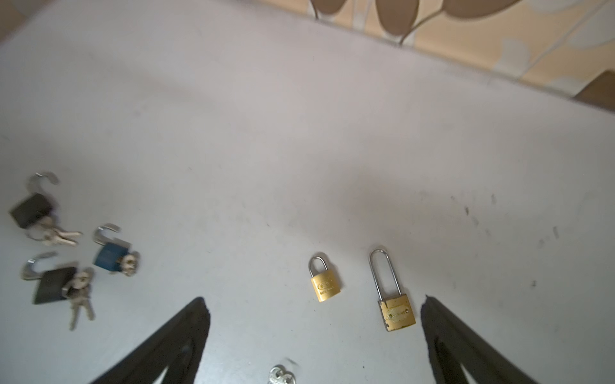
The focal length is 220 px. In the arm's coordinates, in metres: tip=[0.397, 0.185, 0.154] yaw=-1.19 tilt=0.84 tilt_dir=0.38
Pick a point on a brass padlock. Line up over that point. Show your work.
Brass padlock: at (325, 283)
Where the gripper would land: (312, 290)
Error right in the picture ≈ 0.014 m
Error up in the picture ≈ 0.007 m
Picture right, in the arm's axes = (cos(yaw), sin(yaw)) = (cos(-1.19), sin(-1.19)) = (0.372, -0.928)
Picture up, in the arm's axes = (-sin(yaw), cos(yaw)) = (0.928, 0.372)
Move = error right * picture right + error up * picture up = 0.014 * (0.372, -0.928) + 0.007 * (0.928, 0.372) = (0.012, -0.010) m
Goal = tip + move = (0.397, 0.185) + (0.012, -0.010) = (0.409, 0.175) m
Distance to move = sqrt(0.012^2 + (-0.010)^2) = 0.016 m
Lined up before moving (within 0.02 m)? 0.016 < 0.02, so yes
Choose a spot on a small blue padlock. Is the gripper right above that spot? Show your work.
Small blue padlock: at (116, 259)
Where the gripper would land: (312, 290)
Error right in the picture ≈ -0.217 m
Error up in the picture ≈ 0.032 m
Picture right, in the arm's axes = (cos(yaw), sin(yaw)) = (cos(-1.19), sin(-1.19)) = (0.372, -0.928)
Picture up, in the arm's axes = (-sin(yaw), cos(yaw)) = (0.928, 0.372)
Move = error right * picture right + error up * picture up = -0.217 * (0.372, -0.928) + 0.032 * (0.928, 0.372) = (-0.051, 0.213) m
Goal = tip + move = (0.397, 0.185) + (-0.051, 0.213) = (0.346, 0.398) m
Distance to move = sqrt((-0.051)^2 + 0.213^2) = 0.219 m
Lined up (within 0.02 m)? 0.219 >= 0.02, so no
